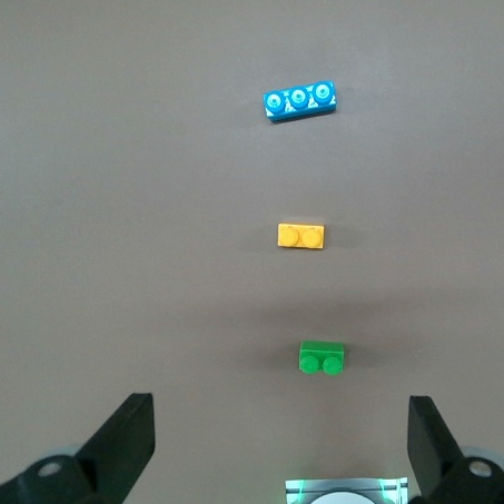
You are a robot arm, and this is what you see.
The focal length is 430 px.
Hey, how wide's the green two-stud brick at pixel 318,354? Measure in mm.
About 41mm.
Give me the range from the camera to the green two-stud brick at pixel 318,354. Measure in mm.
About 618mm.
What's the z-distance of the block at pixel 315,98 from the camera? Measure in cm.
About 56.7cm.
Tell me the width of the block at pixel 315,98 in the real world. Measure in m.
About 0.040m.
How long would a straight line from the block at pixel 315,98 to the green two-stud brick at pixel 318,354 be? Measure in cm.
About 35.4cm.
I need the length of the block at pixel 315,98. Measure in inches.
About 3.7in.
